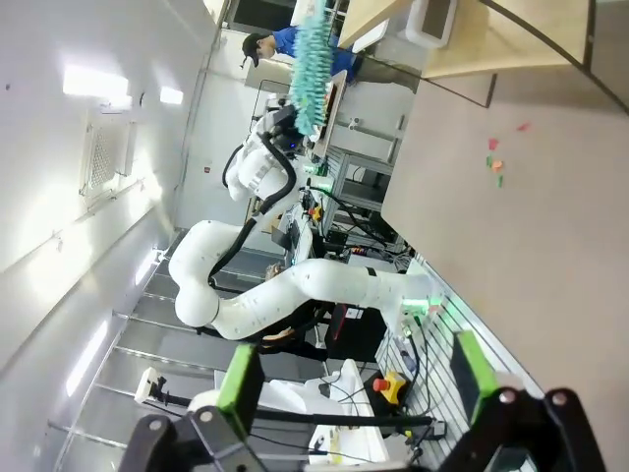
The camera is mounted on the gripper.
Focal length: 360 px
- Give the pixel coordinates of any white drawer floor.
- This photo doesn't show any white drawer floor.
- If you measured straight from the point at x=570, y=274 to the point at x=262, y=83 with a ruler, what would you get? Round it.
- The distance is about 18 feet.
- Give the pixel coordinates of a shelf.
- x=472, y=40
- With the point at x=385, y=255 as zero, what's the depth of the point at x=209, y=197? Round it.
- It's 11 feet farther away.
